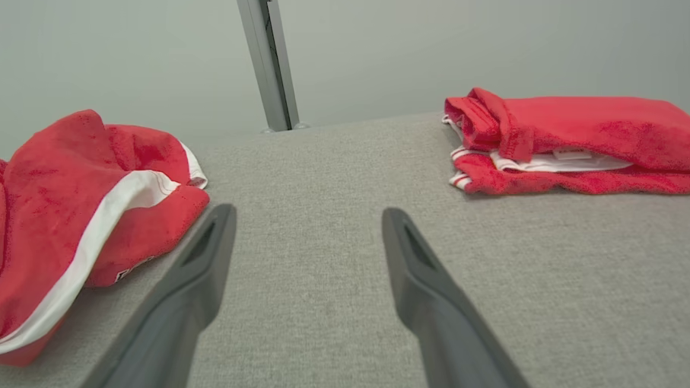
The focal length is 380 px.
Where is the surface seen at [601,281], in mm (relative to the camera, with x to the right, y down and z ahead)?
(141, 48, 214)

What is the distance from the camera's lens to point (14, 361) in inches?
7.08

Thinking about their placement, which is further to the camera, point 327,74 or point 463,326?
point 327,74

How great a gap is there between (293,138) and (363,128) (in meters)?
0.079

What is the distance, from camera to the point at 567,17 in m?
0.639

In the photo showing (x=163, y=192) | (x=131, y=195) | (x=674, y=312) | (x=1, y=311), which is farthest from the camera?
(x=163, y=192)

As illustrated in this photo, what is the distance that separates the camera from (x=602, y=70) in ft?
2.261

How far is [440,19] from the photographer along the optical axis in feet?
2.096

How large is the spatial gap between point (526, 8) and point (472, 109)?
0.428 meters

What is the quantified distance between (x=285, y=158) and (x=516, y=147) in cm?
20.2

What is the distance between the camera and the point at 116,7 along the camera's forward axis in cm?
61.0

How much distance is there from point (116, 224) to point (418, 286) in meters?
0.228

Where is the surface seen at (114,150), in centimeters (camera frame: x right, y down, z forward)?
(-19.6, -3.8, 29.9)

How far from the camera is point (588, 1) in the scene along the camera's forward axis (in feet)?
2.051

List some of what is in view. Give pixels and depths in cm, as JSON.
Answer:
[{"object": "crumpled red garment", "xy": [57, 224], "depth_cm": 20.7}, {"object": "small dark tag", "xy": [126, 275], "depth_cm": 24.4}]

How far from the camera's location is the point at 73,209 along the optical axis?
0.696 ft

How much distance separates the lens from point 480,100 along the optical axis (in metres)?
0.351

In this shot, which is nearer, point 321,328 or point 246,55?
point 321,328
